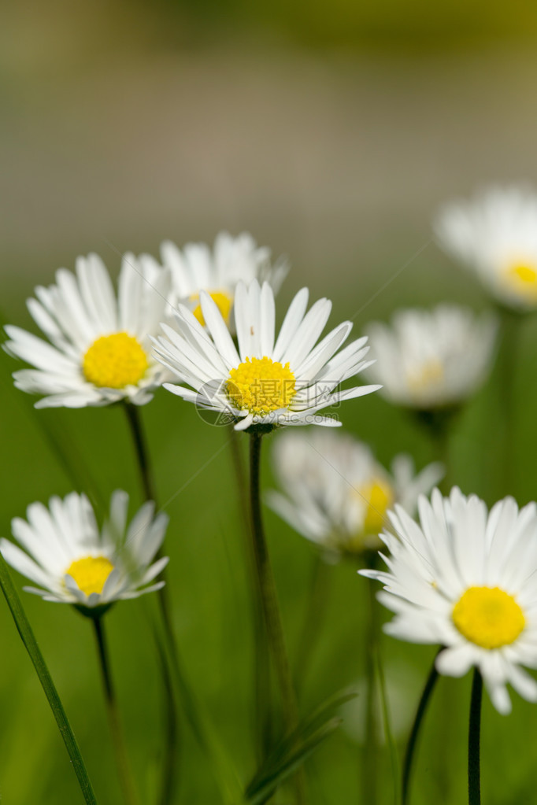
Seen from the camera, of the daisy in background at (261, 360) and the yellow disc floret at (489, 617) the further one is the daisy in background.
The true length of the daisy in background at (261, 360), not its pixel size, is 1 in.
